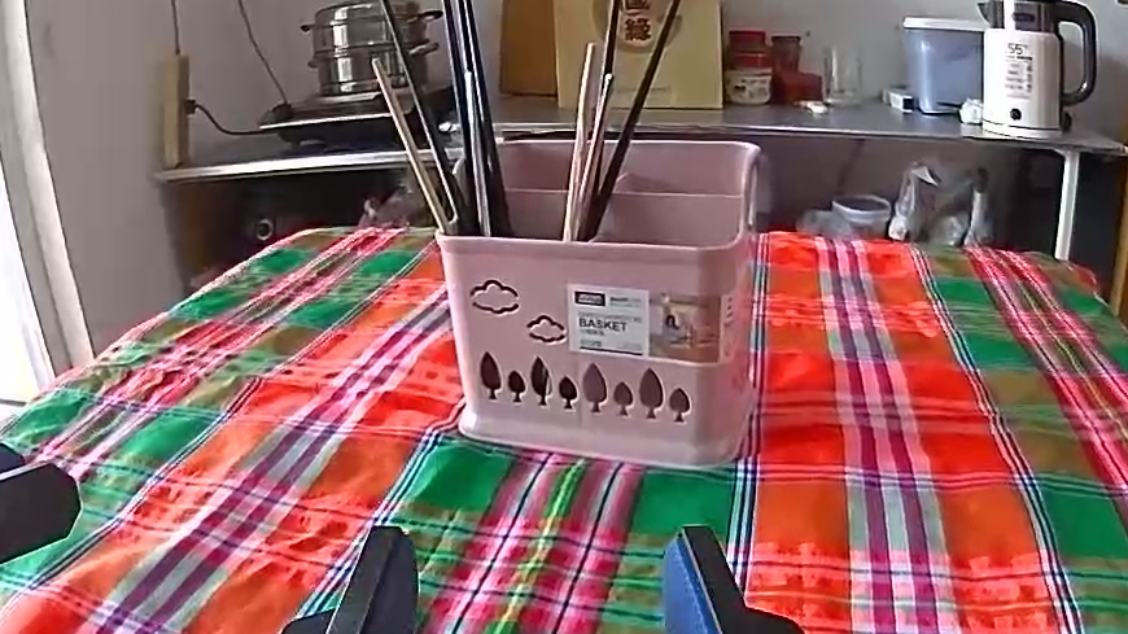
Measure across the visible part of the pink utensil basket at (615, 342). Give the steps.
Real span ≈ 14.6 cm
Edge pixels: (448, 297), (752, 305)
Span in the image = √((752 - 448)² + (305 - 297)²) = 304 px
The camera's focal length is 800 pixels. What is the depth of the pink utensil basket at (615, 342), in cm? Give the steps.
Depth = focal length · real span / span in the image = 800 · 14.6 / 304 = 38.4 cm
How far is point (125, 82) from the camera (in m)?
1.373
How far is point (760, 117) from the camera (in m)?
1.303
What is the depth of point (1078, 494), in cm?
30.7
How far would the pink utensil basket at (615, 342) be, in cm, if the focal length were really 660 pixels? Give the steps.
Depth = focal length · real span / span in the image = 660 · 14.6 / 304 = 31.7 cm
